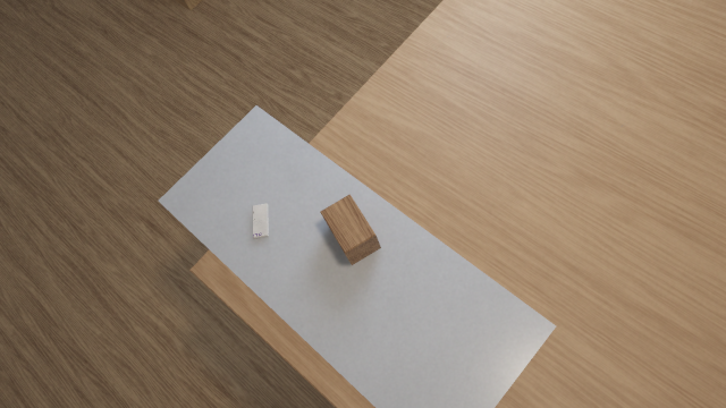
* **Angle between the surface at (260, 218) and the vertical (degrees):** 89 degrees
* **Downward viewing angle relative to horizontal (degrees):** 63 degrees
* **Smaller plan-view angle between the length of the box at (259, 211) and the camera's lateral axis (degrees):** 84 degrees
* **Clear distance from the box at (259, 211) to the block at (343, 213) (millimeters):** 97 millimetres
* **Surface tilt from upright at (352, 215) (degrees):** 90 degrees
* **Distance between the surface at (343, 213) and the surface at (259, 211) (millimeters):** 162 millimetres
